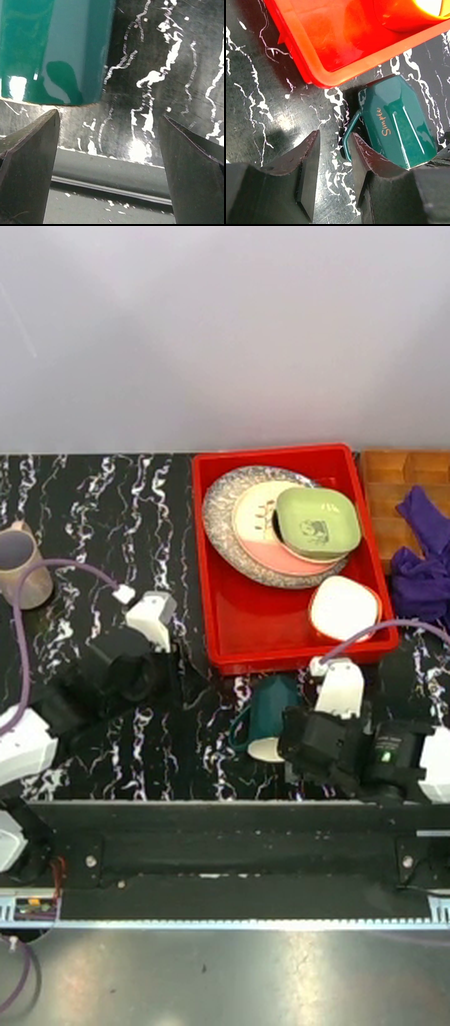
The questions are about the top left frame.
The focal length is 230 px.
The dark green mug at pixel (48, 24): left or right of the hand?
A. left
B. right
A
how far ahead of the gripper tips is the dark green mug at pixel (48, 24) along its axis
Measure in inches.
0.7 inches
